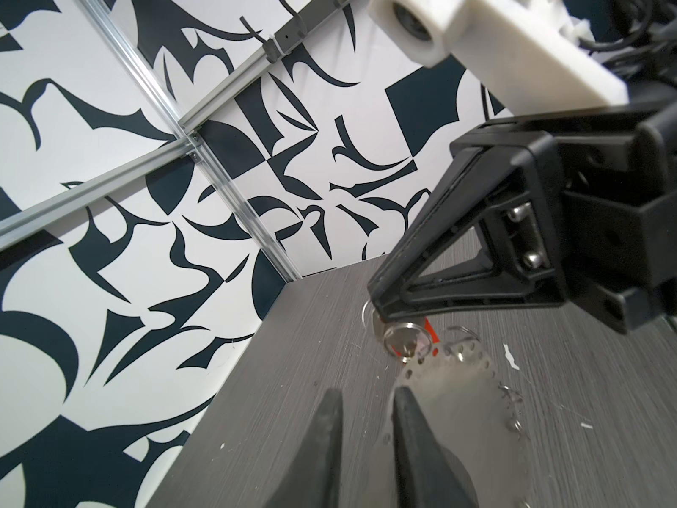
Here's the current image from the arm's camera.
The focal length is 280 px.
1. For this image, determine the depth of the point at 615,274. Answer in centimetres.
9 centimetres.
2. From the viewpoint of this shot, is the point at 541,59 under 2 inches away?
No.
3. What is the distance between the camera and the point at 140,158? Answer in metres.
0.62 metres.
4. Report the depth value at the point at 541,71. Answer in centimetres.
9 centimetres.
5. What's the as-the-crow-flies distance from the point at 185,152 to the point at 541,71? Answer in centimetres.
78 centimetres.
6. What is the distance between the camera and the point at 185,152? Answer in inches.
28 inches.
